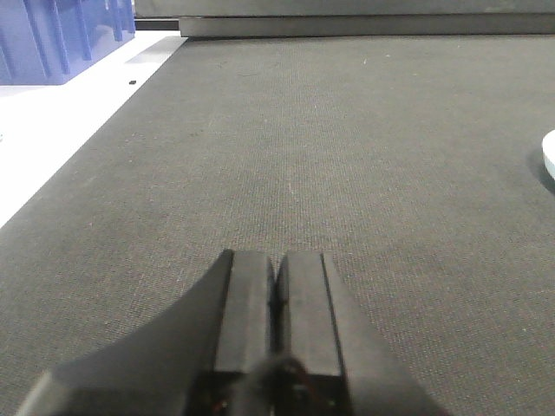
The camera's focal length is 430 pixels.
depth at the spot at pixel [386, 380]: 68 mm.
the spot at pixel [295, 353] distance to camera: 75 mm.
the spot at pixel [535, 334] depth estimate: 243 mm.
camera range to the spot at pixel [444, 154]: 437 mm.
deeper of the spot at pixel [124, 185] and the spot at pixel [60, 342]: The spot at pixel [124, 185].
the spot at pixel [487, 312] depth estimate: 257 mm.
